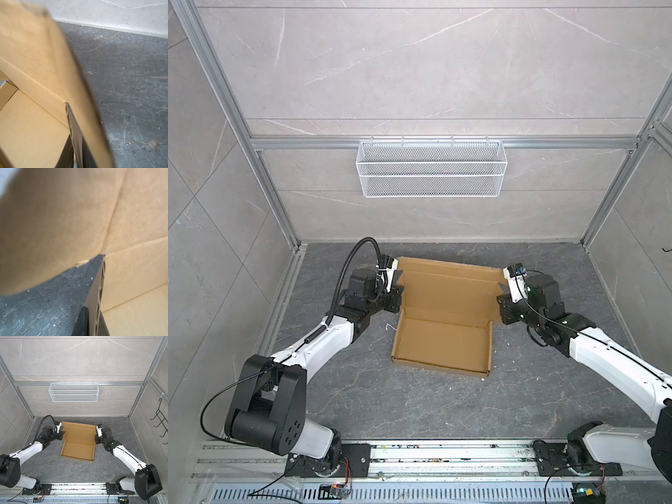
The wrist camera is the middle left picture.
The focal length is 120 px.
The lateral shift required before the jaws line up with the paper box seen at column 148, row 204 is 0.025 meters right.
